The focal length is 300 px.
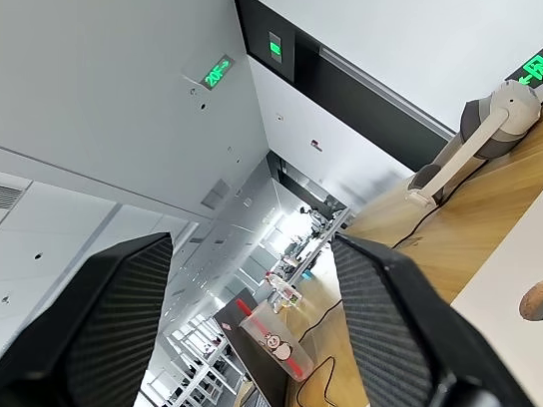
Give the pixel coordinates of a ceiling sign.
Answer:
(217, 70)

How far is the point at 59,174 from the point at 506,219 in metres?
2.135

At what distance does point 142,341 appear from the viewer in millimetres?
76

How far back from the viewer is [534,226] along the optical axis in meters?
0.349

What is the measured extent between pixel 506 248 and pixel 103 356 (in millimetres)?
433

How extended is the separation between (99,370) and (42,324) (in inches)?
0.56

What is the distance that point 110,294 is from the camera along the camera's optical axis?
6.2 centimetres

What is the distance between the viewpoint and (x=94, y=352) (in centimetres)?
5.6

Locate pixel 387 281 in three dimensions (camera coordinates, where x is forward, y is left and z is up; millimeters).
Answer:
(66, -25, -17)

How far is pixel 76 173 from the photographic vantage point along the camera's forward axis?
74.67 inches

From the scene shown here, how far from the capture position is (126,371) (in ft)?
0.220

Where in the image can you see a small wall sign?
[276,46]

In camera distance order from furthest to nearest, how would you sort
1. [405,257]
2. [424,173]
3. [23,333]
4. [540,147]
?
[424,173] > [540,147] > [405,257] > [23,333]

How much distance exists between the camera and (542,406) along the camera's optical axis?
0.194m

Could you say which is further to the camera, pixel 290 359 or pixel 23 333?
pixel 290 359

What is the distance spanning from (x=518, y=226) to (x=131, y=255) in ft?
1.475

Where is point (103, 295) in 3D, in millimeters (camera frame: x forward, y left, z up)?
(60, 35, -19)

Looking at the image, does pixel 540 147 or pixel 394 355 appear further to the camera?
pixel 540 147

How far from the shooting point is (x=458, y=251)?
0.467m
